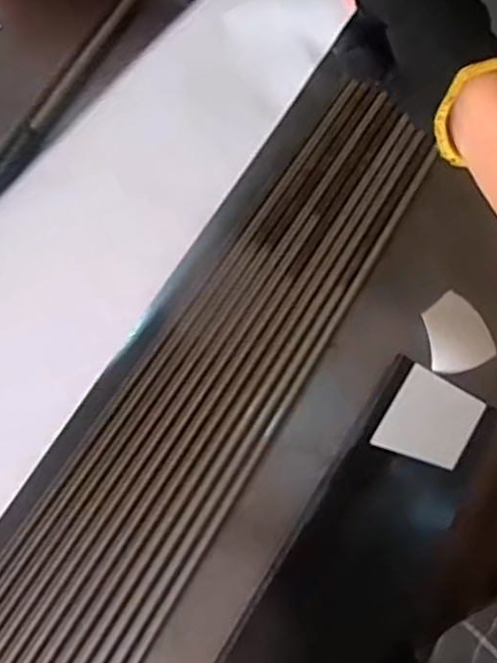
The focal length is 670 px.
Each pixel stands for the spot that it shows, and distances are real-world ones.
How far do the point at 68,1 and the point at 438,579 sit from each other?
2.109 feet

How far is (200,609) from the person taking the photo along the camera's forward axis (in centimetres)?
49.3

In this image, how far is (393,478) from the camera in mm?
507

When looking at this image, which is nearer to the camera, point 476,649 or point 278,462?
point 476,649

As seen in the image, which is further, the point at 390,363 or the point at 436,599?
the point at 390,363

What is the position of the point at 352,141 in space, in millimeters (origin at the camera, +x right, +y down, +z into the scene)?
(90, -158, 571)

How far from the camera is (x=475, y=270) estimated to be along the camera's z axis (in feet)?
1.769

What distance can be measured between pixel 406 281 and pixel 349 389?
106 mm

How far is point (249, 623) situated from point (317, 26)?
417 millimetres

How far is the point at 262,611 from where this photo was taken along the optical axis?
1.596 feet

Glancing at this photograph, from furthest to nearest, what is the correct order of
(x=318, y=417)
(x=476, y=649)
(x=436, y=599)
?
(x=318, y=417) > (x=436, y=599) > (x=476, y=649)

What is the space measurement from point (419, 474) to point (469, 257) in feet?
0.595

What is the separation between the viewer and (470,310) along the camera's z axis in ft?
1.772

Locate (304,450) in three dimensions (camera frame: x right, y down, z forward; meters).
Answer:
(0.045, 0.095, 0.519)

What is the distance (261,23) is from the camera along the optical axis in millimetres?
448

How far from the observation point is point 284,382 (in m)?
0.540

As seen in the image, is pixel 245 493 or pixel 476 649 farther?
pixel 245 493

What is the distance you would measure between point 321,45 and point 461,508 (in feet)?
1.122

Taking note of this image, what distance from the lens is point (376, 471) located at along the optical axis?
0.510m

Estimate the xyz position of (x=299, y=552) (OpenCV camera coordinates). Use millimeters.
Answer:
(39, 167, 493)

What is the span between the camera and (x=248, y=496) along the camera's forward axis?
508 mm

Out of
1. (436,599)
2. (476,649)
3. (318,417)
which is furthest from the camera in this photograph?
(318,417)

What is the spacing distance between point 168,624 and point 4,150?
40.6 centimetres
